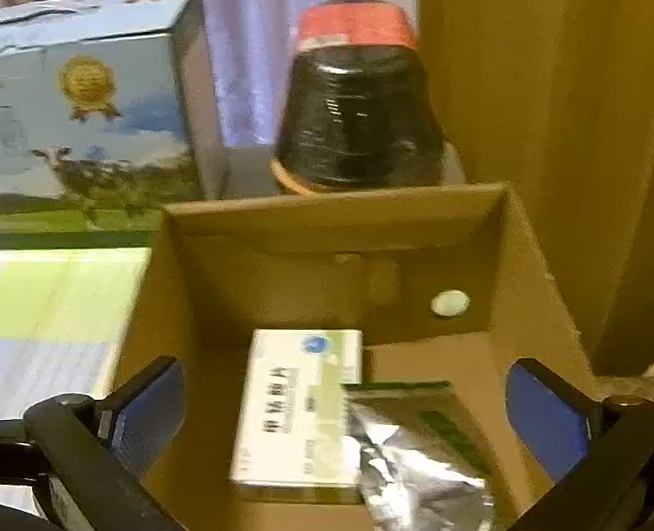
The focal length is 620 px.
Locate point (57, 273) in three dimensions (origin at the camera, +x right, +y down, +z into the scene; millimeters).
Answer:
(-230, 10, 504)

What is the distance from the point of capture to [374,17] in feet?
1.484

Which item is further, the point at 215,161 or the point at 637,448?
the point at 215,161

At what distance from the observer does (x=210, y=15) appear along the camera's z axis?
1250mm

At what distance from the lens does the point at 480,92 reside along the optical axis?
60.4cm

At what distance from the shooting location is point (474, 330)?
428 mm

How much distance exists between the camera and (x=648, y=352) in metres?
0.886

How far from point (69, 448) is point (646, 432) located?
3.18 inches

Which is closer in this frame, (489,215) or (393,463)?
(393,463)

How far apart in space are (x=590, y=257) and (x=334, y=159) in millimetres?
482

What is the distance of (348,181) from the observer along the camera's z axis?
417 mm

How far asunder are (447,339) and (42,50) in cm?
35.7

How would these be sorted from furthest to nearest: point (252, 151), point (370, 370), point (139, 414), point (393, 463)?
point (252, 151)
point (370, 370)
point (393, 463)
point (139, 414)

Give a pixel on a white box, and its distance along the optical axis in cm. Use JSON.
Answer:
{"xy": [302, 414], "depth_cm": 36.2}

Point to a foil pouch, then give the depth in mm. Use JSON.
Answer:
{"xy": [420, 469], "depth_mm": 312}

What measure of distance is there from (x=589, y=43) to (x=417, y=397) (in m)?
0.423

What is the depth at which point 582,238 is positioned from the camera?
0.733m

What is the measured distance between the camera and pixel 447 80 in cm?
59.6

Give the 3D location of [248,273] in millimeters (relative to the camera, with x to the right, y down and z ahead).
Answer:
(-48, 5, 386)
